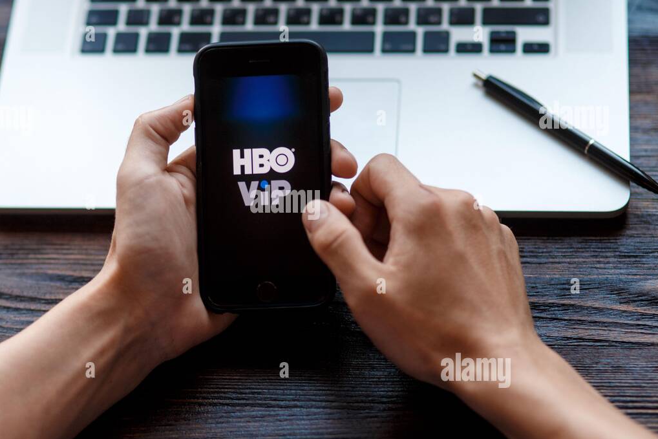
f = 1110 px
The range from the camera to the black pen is 61.3 cm.
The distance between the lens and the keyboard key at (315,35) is 66.3 cm.
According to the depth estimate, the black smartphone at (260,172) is 58.8 cm from the camera.
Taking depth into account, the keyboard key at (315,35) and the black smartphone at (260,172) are 11.8 cm apart.
